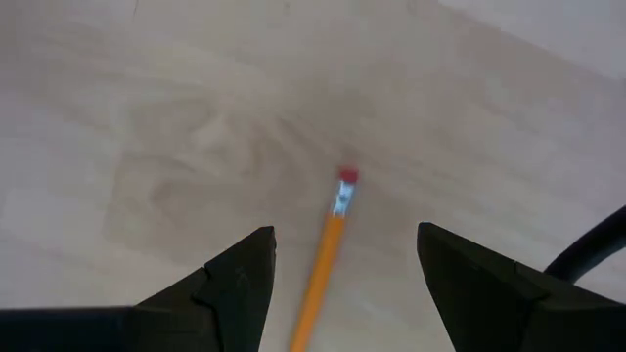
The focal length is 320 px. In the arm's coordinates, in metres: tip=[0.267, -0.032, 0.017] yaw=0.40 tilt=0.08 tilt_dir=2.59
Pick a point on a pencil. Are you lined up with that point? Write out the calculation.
Pencil: pixel (323, 264)
Spot straight below the gripper: (342, 205)
Offset right in the picture: about -0.008 m
Offset up in the picture: about -0.028 m
Picture right, in the arm's axes = (cos(yaw), sin(yaw)) = (cos(0.40), sin(0.40)) = (0.921, 0.389)
Picture up, in the arm's axes = (-sin(yaw), cos(yaw)) = (-0.389, 0.921)
Move = offset right * picture right + offset up * picture up = -0.008 * (0.921, 0.389) + (-0.028) * (-0.389, 0.921) = (0.004, -0.029) m
Goal = tip + move = (0.267, -0.032) + (0.004, -0.029) = (0.271, -0.061) m
Distance to move = sqrt(0.004^2 + (-0.029)^2) = 0.029 m
Lined up (within 0.02 m)? 0.029 >= 0.02, so no
